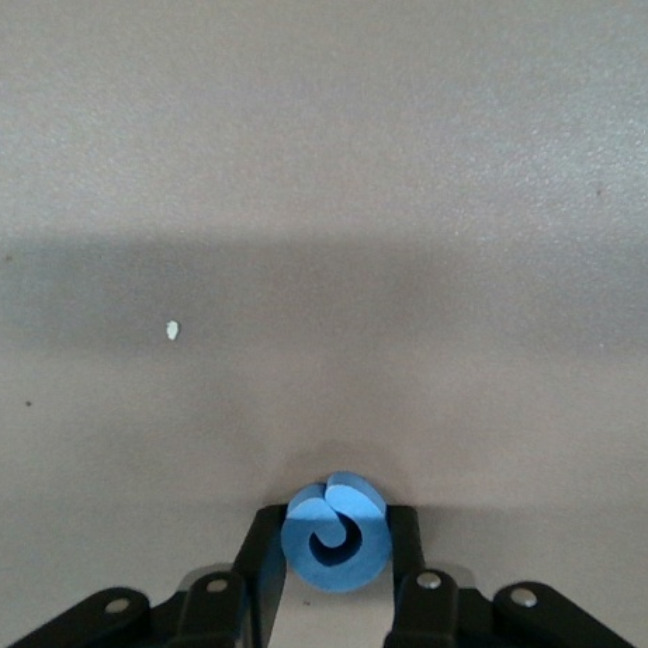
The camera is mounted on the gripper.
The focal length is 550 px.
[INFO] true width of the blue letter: 1.2 in
